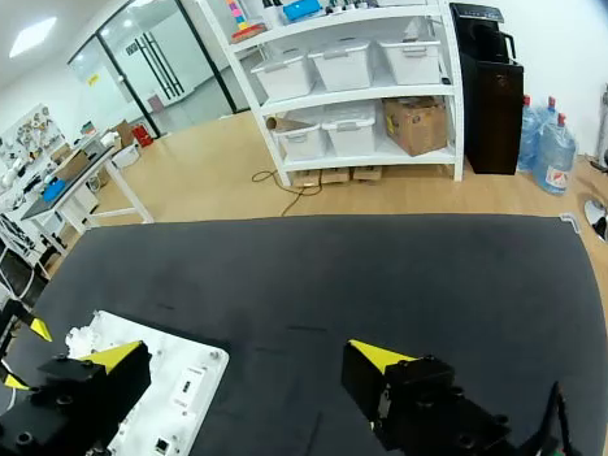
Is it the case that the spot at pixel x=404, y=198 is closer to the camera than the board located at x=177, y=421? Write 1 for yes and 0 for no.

0

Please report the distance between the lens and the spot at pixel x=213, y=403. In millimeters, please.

Approximately 243 mm

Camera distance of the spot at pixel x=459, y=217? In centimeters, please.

Approximately 33.5 cm

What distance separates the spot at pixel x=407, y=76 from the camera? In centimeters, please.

Approximately 109.4 cm

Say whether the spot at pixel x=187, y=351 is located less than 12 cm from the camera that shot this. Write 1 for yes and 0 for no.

0

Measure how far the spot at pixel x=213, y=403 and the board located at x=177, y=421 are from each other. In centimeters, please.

Approximately 4.9 cm

